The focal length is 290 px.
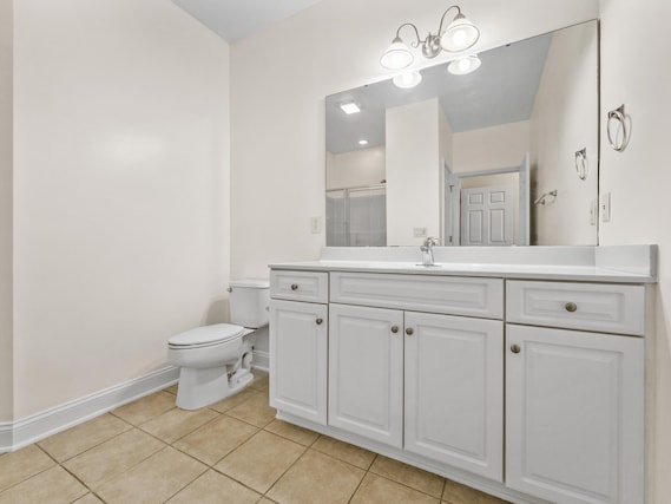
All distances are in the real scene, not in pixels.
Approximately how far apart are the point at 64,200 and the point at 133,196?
0.34m

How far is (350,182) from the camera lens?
1.94 metres

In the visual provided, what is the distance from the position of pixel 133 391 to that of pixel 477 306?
2080 millimetres

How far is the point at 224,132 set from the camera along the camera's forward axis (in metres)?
2.46

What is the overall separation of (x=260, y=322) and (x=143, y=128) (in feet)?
4.86

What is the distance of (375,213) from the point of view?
1.85m

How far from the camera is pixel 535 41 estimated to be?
4.55ft

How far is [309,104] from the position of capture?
6.87 ft

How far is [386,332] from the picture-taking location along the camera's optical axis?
125 centimetres

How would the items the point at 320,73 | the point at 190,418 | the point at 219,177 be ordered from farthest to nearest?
1. the point at 219,177
2. the point at 320,73
3. the point at 190,418

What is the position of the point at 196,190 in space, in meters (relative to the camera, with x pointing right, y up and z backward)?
(-1.03, 0.46, -2.27)

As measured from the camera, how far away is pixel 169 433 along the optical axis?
156 centimetres

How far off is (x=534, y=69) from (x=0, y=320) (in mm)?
2827

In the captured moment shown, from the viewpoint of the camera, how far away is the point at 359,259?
188 centimetres

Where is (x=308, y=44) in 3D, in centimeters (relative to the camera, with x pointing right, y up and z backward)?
(-18, 146, -209)

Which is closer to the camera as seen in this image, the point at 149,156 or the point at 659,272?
the point at 659,272

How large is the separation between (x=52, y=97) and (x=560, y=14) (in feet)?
8.32

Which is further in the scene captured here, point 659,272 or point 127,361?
point 127,361

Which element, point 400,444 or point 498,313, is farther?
point 400,444

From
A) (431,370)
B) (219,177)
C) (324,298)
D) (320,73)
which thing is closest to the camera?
(431,370)

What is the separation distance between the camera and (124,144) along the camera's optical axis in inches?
73.4

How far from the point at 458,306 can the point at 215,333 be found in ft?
4.84

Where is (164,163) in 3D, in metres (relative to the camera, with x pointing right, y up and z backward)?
(-1.15, 0.60, -2.07)
